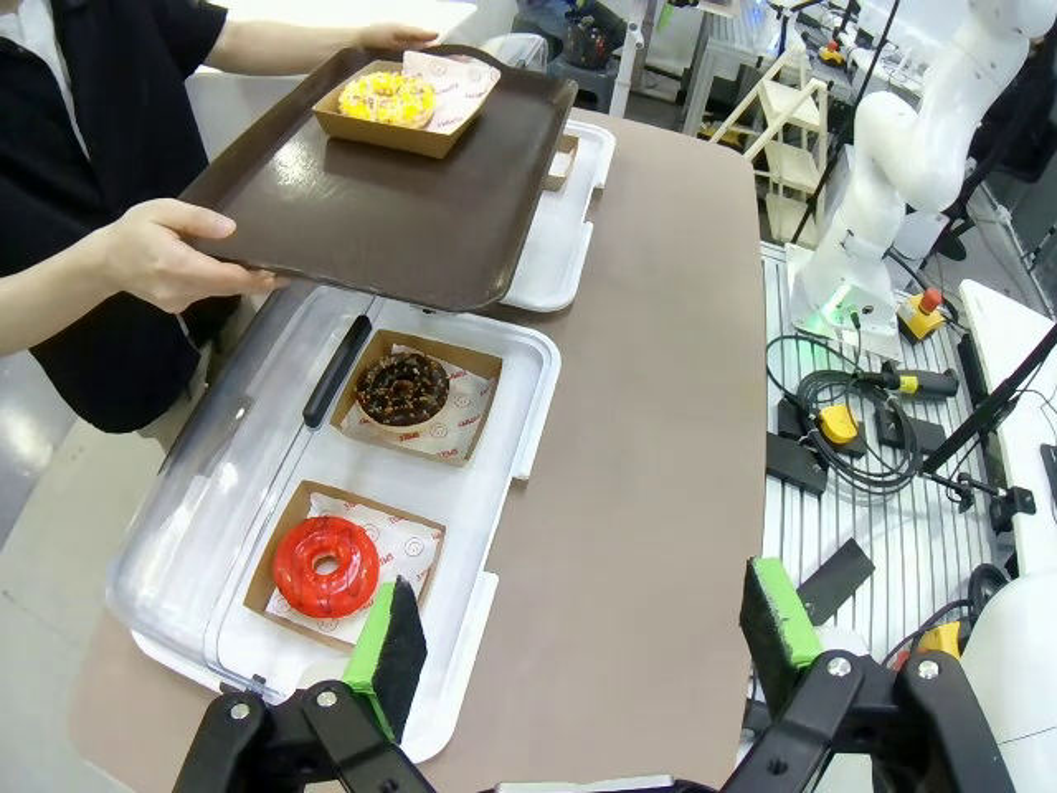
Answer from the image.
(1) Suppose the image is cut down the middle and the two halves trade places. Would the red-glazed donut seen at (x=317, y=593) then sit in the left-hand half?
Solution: No.
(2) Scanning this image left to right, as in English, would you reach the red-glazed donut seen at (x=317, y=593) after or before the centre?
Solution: Before.
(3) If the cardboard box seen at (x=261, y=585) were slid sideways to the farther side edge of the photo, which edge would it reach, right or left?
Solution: Right.
